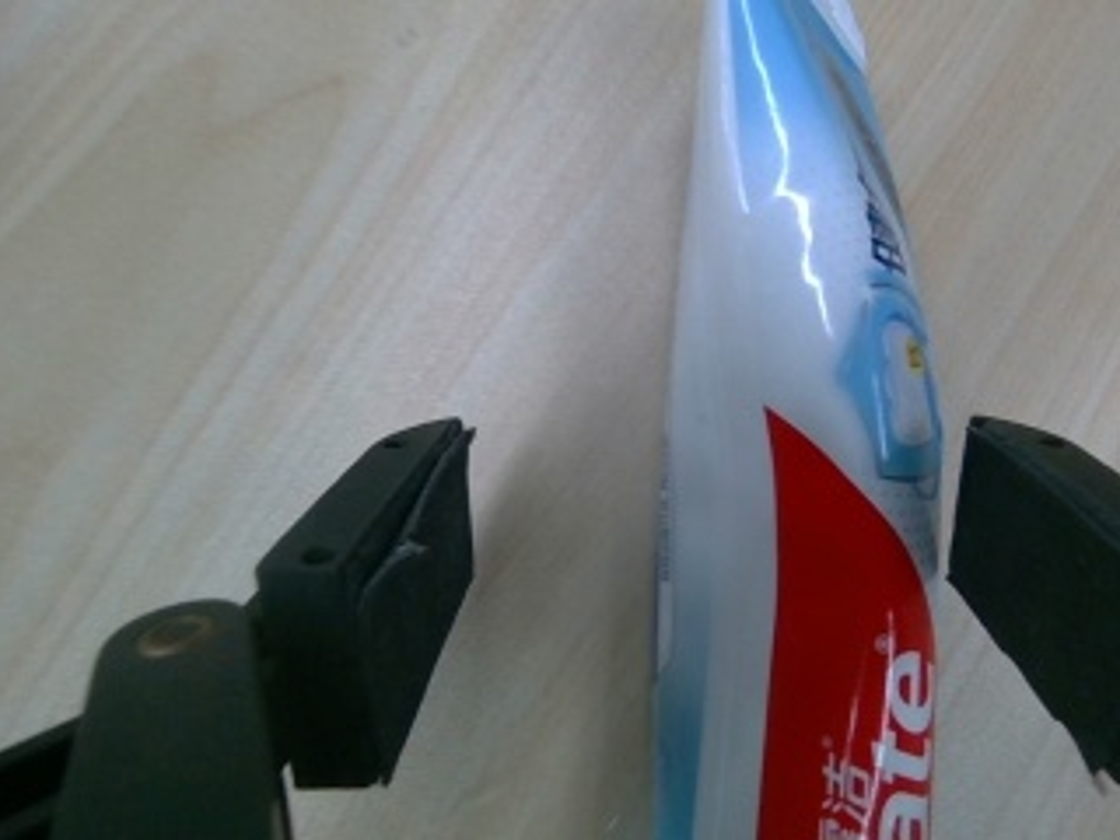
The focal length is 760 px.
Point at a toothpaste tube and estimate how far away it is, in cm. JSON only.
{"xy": [803, 425], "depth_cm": 10.2}
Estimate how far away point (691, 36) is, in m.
0.146
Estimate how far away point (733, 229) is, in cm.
10.7
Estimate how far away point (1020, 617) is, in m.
0.086
